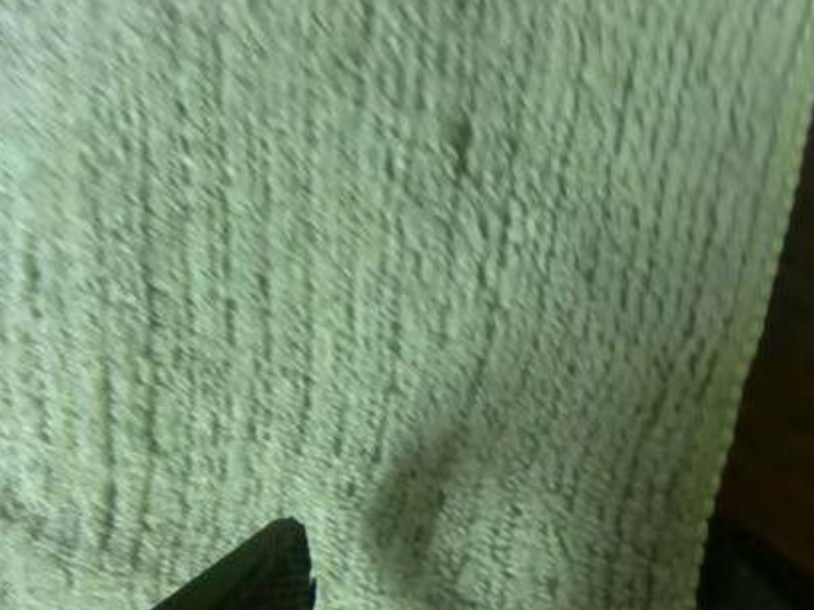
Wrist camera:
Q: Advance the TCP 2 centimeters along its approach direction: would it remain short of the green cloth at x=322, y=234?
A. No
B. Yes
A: B.
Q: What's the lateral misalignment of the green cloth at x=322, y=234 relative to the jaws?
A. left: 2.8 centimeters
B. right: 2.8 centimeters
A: A.
